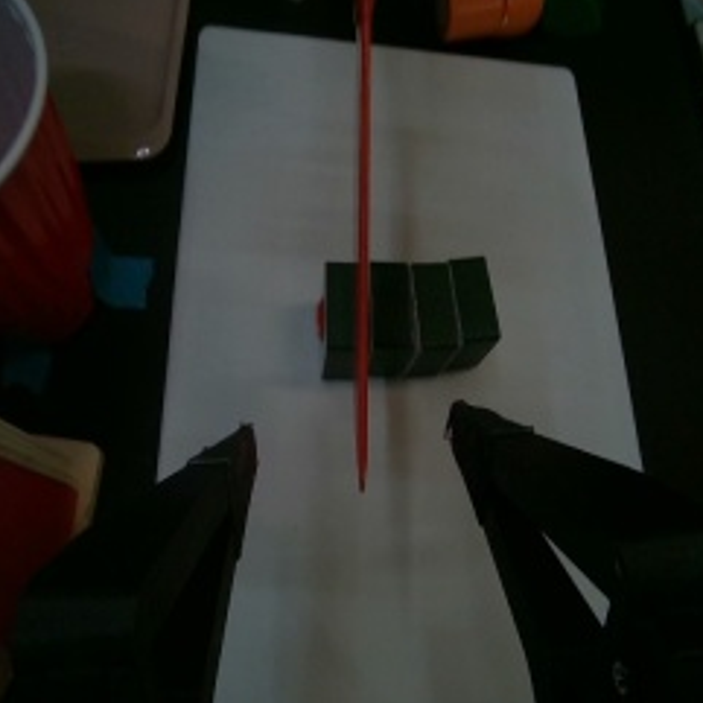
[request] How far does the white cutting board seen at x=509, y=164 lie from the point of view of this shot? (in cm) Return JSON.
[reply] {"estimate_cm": 32.2}
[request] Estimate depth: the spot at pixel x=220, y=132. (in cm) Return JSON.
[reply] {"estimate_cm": 30.4}
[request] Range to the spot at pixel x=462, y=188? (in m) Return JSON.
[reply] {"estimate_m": 0.312}
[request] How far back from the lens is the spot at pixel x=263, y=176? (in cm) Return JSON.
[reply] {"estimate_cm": 29.8}
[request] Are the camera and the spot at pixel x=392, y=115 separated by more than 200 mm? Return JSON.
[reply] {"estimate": true}
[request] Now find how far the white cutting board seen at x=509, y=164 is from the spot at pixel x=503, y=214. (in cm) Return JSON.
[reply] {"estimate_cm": 3.3}
